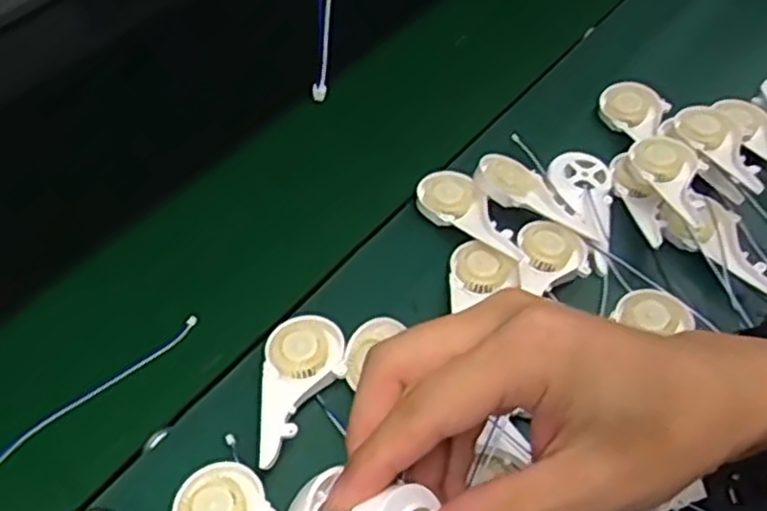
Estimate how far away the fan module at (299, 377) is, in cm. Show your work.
Edges: (284, 322), (272, 467)
Actual size ≈ 8.1 cm
Apparent size = √((284 − 272)² + (467 − 322)²) = 145 px
Focal length ≈ 730 px
Distance from the camera = focal length × actual size / apparent size = 730 × 8.1 / 145 = 40.8 cm
